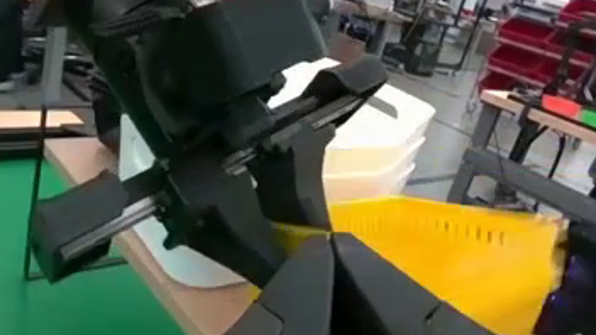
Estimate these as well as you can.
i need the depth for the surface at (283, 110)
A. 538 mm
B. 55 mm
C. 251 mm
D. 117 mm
C

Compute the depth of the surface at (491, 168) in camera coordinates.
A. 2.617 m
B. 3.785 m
A

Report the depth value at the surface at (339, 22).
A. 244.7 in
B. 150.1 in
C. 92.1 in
B

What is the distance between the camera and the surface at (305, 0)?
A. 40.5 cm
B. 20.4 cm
B

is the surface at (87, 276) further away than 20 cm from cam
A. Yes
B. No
A

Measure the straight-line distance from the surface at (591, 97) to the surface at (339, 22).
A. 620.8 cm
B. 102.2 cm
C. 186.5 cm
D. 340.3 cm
C

